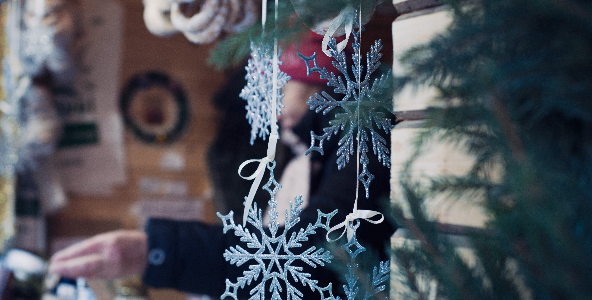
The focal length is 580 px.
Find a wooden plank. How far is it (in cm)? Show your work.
Position in the image: (410, 39)
Edges: (408, 109), (422, 10)
Apparent size = sqrt((422 - 408)^2 + (109 - 10)^2) = 100 px
Real size ≈ 12.0 cm
Depth = focal length * real size / apparent size = 580 * 12.0 / 100 = 69.6 cm
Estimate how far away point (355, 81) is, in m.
0.72
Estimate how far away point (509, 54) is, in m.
0.44
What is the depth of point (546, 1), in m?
0.41
